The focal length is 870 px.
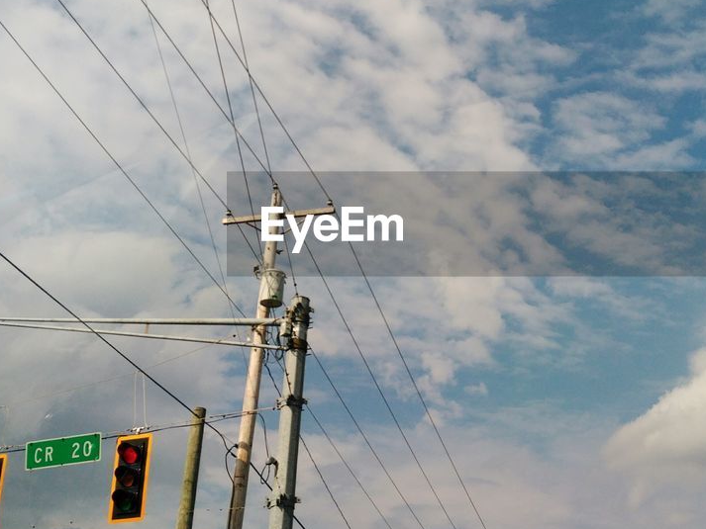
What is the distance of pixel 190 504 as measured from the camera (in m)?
18.0

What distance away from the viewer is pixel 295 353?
1572 cm

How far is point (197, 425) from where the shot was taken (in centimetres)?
1830

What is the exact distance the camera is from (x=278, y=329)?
16407 mm

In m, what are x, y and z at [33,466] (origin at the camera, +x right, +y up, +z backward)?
(-5.96, -3.77, -17.07)

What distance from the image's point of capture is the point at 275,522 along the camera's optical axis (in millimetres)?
14514

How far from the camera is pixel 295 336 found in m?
15.9

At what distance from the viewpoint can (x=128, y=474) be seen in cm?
1549

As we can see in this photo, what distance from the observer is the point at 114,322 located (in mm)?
14226

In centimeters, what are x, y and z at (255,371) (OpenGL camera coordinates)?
(-201, -224, -1872)

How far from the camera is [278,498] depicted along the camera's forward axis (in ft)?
47.5
